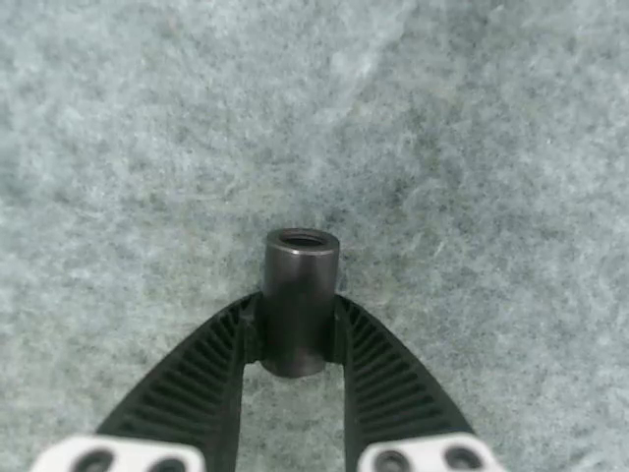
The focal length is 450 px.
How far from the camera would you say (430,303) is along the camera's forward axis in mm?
141

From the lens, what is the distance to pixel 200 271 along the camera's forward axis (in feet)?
0.427

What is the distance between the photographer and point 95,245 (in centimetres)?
12.9

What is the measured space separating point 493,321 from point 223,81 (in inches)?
4.36

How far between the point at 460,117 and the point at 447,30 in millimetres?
24

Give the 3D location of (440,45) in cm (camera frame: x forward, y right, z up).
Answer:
(12.9, 3.7, 5.4)

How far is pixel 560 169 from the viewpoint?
138mm

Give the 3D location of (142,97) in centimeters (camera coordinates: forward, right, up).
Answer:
(12.4, -4.6, 3.7)

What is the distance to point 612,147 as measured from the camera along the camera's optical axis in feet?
0.457

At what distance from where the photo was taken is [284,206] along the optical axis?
0.131m

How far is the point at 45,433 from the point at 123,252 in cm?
6.0

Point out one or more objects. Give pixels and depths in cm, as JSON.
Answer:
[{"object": "dark sleeve", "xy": [301, 284], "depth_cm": 11.4}]

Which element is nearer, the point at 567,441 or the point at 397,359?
the point at 397,359

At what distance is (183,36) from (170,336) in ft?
0.280

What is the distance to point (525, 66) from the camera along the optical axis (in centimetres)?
13.2

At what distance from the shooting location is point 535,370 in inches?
5.80
